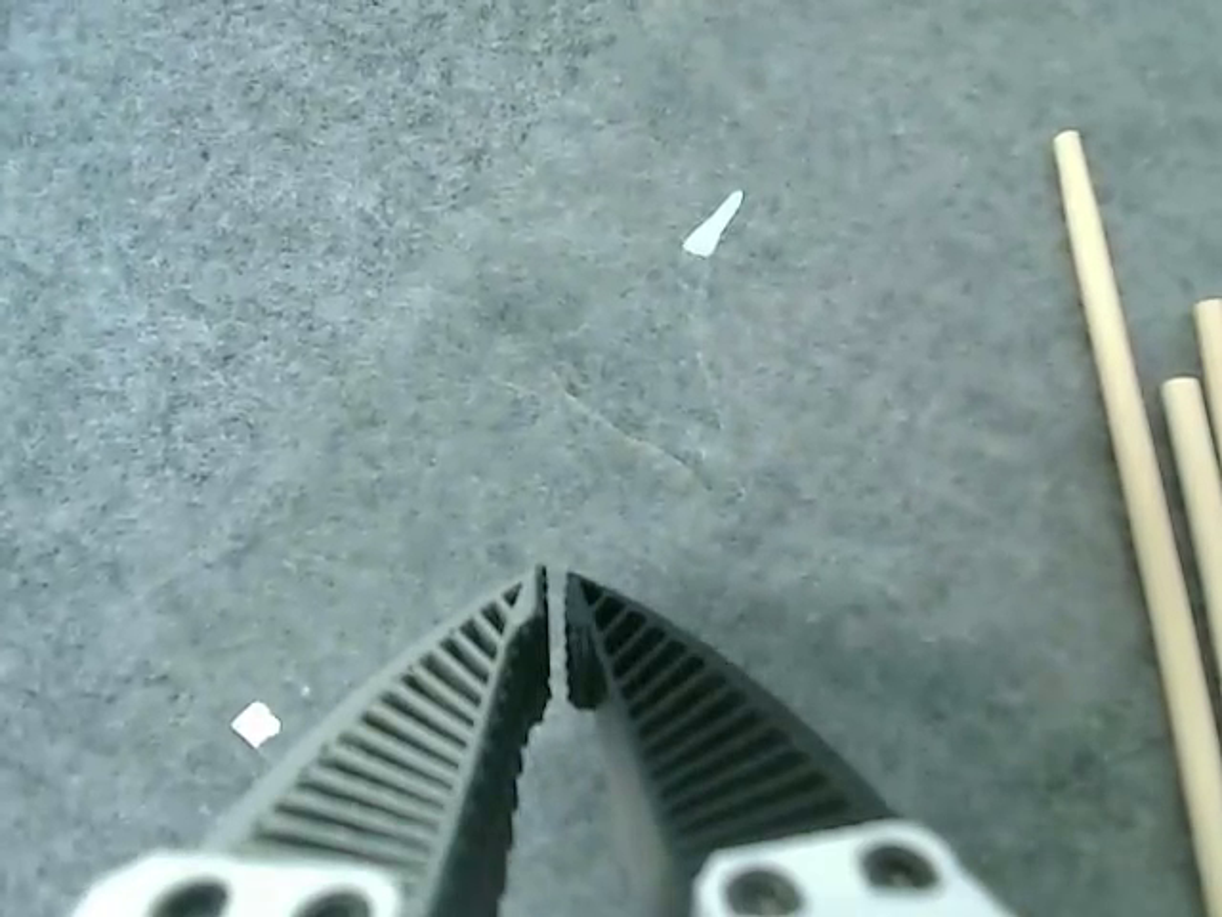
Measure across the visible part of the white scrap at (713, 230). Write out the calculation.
Real size: about 1.4 cm
Edges: (691, 253), (740, 204)
Apparent size = sqrt((740 - 691)^2 + (253 - 204)^2) = 69 px
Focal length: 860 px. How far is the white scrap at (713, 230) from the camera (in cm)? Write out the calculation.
Depth = focal length * real size / apparent size = 860 * 1.4 / 69 = 17.4 cm
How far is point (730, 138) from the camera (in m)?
0.172
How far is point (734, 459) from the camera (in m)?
0.155
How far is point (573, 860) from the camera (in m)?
0.137
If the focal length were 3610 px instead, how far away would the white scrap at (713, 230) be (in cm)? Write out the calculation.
Depth = focal length * real size / apparent size = 3610 * 1.4 / 69 = 73.2 cm
